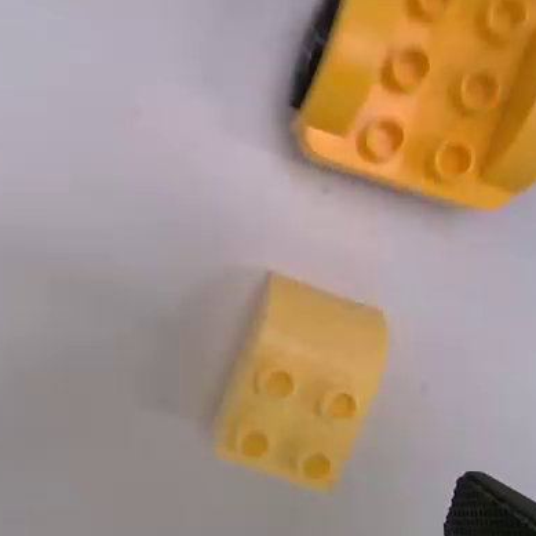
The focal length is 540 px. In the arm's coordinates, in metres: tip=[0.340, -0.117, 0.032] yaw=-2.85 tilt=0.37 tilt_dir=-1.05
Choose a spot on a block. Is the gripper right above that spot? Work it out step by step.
Block: at (299, 385)
Going straight down, the gripper lands at: (212, 405)
Error right in the image ≈ 0.023 m
Error up in the image ≈ 0.012 m
Image right, in the arm's axes = (cos(yaw), sin(yaw)) = (cos(-2.85), sin(-2.85)) = (-0.958, -0.287)
Image up, in the arm's axes = (-sin(yaw), cos(yaw)) = (0.287, -0.958)
Move = error right · image right + error up · image up = 0.023 · (-0.958, -0.287) + 0.012 · (0.287, -0.958) = (-0.019, -0.018) m
Target = tip + move = (0.340, -0.117) + (-0.019, -0.018) = (0.321, -0.135) m
Distance to move = √((-0.019)² + (-0.018)²) = 0.026 m
Lined up (within 0.02 m)? 0.026 ≥ 0.02, so no
